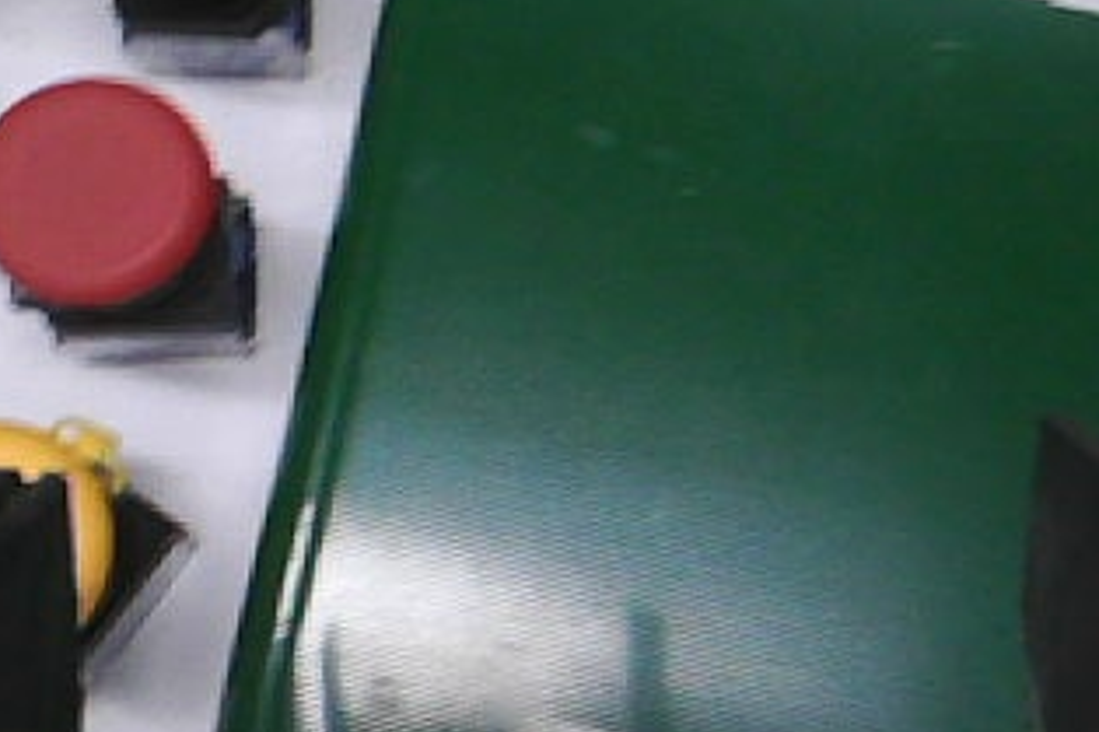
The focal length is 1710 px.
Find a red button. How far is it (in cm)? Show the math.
Pixel: (96, 180)
Edge pixels: (43, 93), (143, 293)
Apparent size = √((143 − 43)² + (293 − 93)²) = 224 px
Physical size ≈ 3.6 cm
Depth = focal length × physical size / apparent size = 1710 × 3.6 / 224 = 27.5 cm
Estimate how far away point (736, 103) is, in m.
0.28
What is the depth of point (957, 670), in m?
0.26
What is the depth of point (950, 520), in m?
0.27
